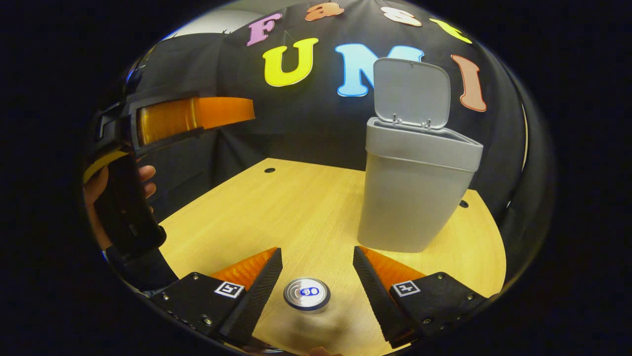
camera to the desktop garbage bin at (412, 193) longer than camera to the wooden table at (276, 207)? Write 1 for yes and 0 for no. 0
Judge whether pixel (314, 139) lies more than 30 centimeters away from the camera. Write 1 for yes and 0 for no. 1
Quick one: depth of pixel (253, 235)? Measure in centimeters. Somewhere near 34.4 centimeters.
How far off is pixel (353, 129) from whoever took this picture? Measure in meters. Close to 0.561 meters.
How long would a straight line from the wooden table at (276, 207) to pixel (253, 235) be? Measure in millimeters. Roughly 125 millimeters in a straight line.
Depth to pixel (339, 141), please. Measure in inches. Roughly 24.3 inches from the viewpoint.
